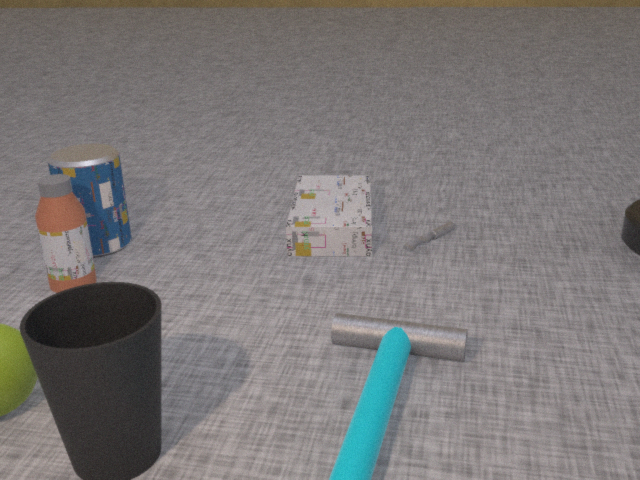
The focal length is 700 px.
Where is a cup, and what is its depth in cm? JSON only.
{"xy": [101, 379], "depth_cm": 41.3}
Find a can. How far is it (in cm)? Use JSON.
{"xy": [97, 193], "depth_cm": 74.0}
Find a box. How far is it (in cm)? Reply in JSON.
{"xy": [330, 216], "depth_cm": 76.8}
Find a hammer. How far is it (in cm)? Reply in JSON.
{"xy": [384, 379], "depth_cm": 51.2}
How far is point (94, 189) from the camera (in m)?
0.737
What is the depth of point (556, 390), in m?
0.536
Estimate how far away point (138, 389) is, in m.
0.432
